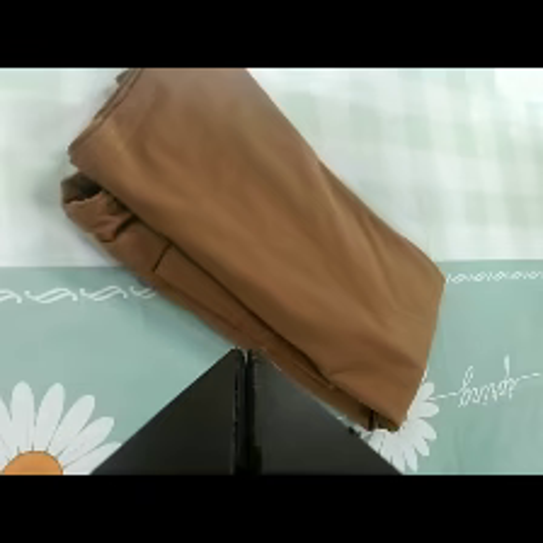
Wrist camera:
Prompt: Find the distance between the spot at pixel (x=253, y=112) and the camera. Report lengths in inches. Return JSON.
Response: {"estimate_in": 17.5}

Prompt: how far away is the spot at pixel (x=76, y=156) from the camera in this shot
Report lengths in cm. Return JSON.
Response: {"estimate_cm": 37.1}

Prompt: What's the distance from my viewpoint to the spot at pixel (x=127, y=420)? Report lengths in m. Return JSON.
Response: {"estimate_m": 0.383}

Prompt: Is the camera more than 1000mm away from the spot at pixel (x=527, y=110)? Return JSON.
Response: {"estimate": false}

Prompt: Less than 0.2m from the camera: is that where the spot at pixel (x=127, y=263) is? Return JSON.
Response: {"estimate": false}

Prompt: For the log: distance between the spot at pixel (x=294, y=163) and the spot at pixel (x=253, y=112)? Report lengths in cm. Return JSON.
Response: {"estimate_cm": 5.0}

